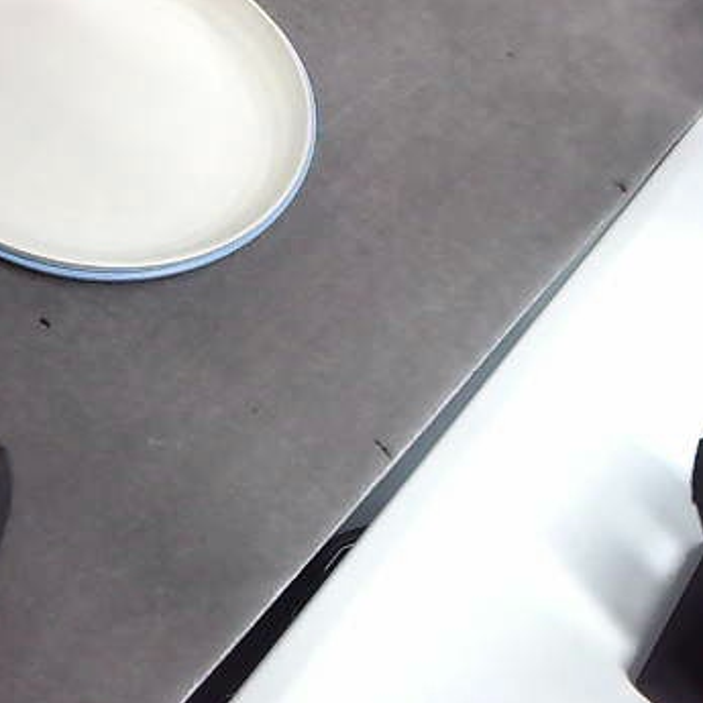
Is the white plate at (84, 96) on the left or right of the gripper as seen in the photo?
In the photo, the white plate at (84, 96) is found to the left of the gripper.
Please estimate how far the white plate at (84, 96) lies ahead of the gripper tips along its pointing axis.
Looking down the gripper's axis, the fingertips are behind the white plate at (84, 96) by 35.4 centimetres.
